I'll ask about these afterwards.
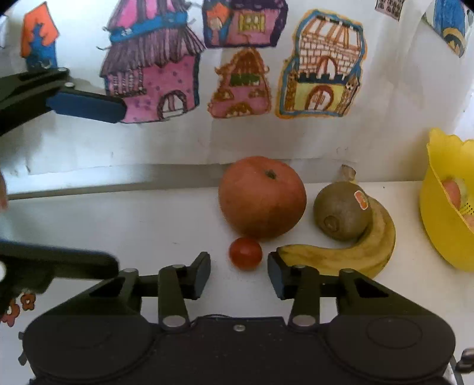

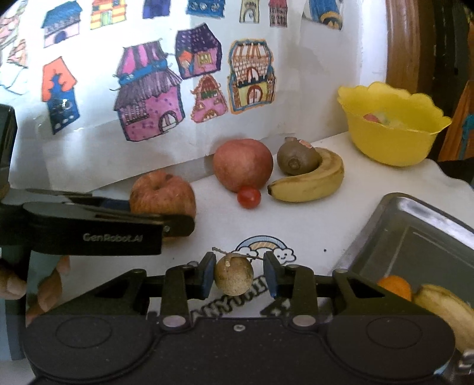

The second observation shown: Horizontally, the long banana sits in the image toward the right.
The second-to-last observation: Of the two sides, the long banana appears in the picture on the right.
